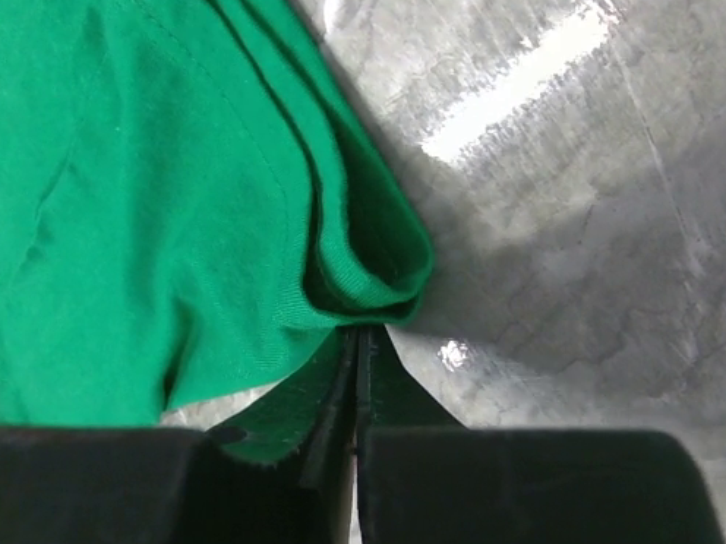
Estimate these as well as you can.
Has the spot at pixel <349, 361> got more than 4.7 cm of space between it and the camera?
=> yes
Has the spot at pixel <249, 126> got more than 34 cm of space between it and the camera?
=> no
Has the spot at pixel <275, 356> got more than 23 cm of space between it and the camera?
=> no
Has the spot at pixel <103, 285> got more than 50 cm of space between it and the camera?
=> no
